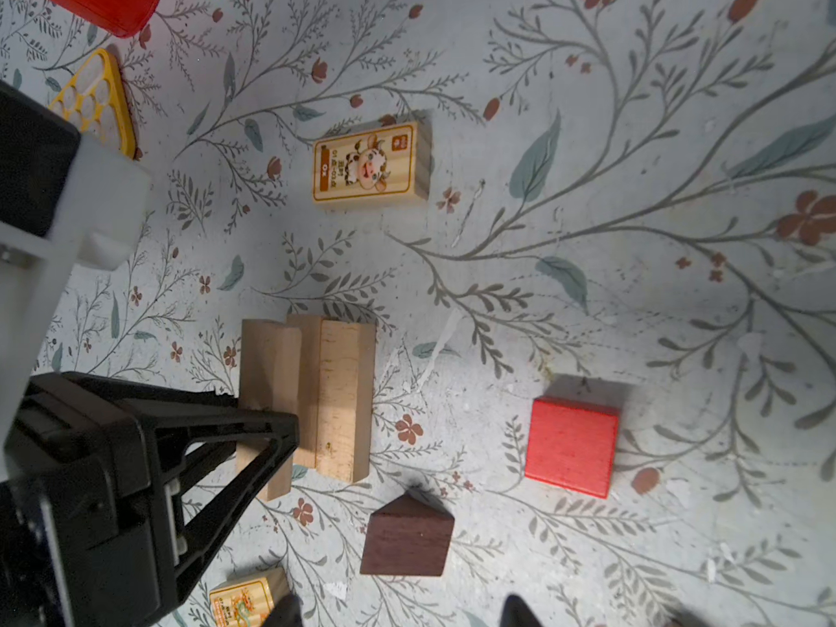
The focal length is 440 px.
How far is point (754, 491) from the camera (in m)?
0.146
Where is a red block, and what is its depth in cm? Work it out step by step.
Position in the image: (573, 437)
Endpoints: (564, 487), (578, 402)
Size in pixels = √((578 - 564)² + (487 - 402)²) = 86 px
Real size ≈ 3.1 cm
Depth = focal length · real size / size in pixels = 440 · 3.1 / 86 = 15.9 cm
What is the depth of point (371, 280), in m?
0.221
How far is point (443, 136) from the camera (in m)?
0.196
